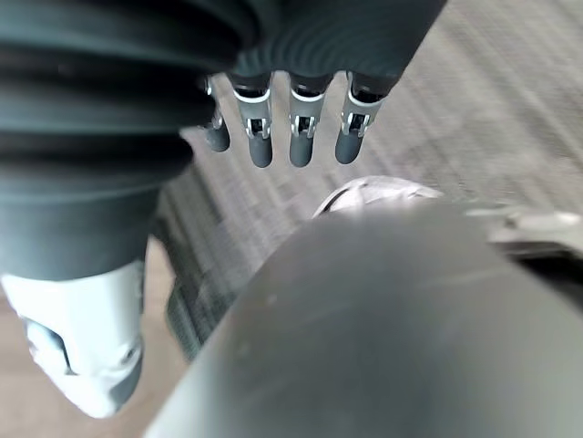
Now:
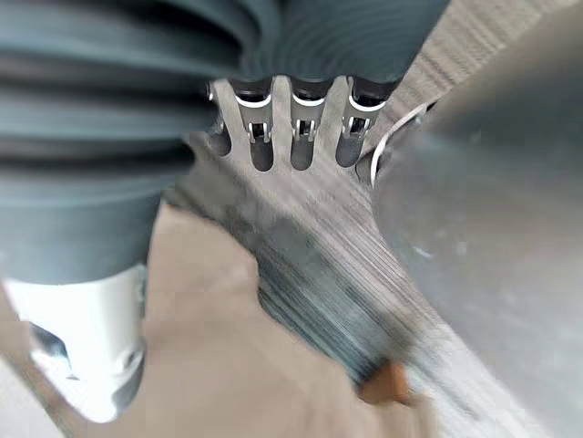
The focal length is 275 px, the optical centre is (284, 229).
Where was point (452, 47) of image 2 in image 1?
[382, 148]
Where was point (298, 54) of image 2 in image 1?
on the gripper
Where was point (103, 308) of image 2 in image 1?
on the gripper
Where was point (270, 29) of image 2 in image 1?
on the gripper
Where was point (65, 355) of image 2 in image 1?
on the gripper
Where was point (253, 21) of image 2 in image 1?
on the gripper
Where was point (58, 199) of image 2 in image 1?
on the gripper
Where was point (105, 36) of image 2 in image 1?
on the gripper
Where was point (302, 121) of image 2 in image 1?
on the gripper
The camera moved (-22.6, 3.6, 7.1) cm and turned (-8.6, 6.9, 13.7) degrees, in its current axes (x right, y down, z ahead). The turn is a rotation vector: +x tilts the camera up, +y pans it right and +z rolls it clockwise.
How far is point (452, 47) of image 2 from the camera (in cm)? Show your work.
Same point in image 1: (382, 148)
Lens distortion: small
Without the rotation = (382, 148) rotated by (8.6, -6.9, -13.7) degrees = (324, 86)
Disparity in x = 324 - 452 = -128 px
Pixels from centre = 324 - 284 = 40 px
Depth = (focal length * move right - pixels from centre * move ahead) / disparity = (275 * (-22.6) - 40 * 7.1) / (-128) = (-6215 - 284) / (-128) = -6499 / (-128) = 50.8 cm
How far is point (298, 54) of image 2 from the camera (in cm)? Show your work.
Same point in image 1: it moves with the camera, so can't triangulate
Depth by eye: about 6.9 cm
